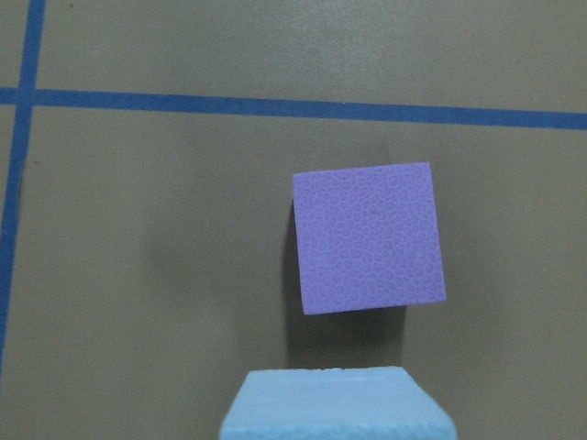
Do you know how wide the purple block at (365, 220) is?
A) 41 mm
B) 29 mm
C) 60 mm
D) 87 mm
C
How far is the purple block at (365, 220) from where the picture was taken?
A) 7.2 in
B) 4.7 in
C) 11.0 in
A
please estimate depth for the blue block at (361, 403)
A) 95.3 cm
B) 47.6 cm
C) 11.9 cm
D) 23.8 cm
C
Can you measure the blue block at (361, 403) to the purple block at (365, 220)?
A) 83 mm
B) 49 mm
A
